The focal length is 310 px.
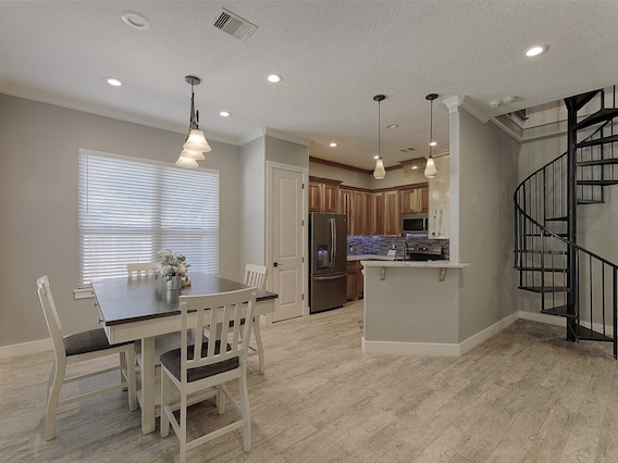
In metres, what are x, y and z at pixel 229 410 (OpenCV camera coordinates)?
(-0.62, 1.38, 2.39)

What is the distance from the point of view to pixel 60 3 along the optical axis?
2094 millimetres

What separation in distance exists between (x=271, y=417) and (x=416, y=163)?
5324 millimetres

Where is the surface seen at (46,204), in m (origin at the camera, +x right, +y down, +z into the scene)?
(-2.96, -0.30, 3.55)

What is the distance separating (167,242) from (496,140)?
4.81 meters

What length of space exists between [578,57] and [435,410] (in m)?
3.15

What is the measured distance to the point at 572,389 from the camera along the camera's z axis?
8.55ft

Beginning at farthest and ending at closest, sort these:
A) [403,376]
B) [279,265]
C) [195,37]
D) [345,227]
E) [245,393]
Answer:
[345,227] > [279,265] > [403,376] > [195,37] > [245,393]

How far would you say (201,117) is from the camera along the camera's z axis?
13.4ft

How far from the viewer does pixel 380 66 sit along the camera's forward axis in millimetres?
2772

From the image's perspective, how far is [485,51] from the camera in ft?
8.18

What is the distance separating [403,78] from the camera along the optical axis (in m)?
2.97

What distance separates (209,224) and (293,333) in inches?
82.5

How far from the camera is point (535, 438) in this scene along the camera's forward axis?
78.8 inches

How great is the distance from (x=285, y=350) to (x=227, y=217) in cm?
237

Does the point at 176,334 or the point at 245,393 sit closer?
the point at 245,393

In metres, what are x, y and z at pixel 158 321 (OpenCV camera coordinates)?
(-0.93, 0.55, 1.92)

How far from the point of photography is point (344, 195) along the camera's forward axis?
643 cm

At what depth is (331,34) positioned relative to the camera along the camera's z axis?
234 cm

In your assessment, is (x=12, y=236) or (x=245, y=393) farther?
(x=12, y=236)

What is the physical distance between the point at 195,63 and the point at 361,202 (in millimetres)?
4681

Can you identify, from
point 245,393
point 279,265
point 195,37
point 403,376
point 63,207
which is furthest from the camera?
point 279,265

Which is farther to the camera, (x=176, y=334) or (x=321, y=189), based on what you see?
(x=321, y=189)
